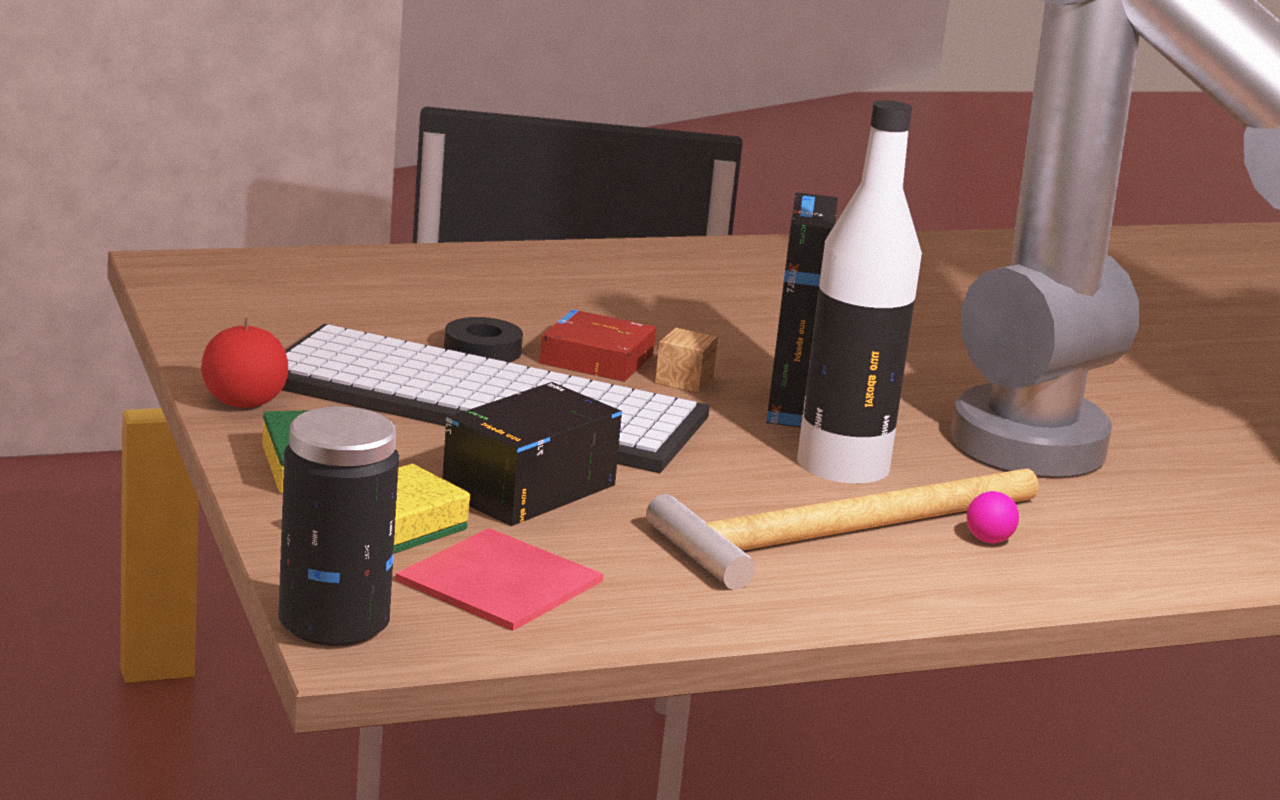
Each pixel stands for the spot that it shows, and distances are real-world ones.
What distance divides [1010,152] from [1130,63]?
4570 mm

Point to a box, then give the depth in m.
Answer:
(532, 451), 1.687 m

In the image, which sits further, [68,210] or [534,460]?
[68,210]

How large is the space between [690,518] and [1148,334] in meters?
0.736

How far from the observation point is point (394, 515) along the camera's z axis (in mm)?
1497

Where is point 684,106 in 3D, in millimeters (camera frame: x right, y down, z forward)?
(122, -805, 6275)

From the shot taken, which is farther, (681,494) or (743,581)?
(681,494)

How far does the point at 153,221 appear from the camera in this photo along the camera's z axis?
3.791 m

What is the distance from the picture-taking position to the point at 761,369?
204.6 centimetres

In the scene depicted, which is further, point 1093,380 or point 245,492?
point 1093,380

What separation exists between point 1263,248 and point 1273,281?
0.387 ft

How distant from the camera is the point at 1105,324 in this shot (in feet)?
6.100

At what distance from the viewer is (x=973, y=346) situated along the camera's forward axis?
1.886 meters

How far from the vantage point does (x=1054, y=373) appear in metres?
1.850

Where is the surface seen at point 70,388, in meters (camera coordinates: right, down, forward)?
(-0.960, -0.019, 3.854)

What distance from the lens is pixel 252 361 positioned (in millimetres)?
1822

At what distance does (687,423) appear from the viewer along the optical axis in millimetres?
1877

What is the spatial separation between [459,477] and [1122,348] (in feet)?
1.871

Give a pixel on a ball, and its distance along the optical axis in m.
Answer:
(992,517), 1.726 m
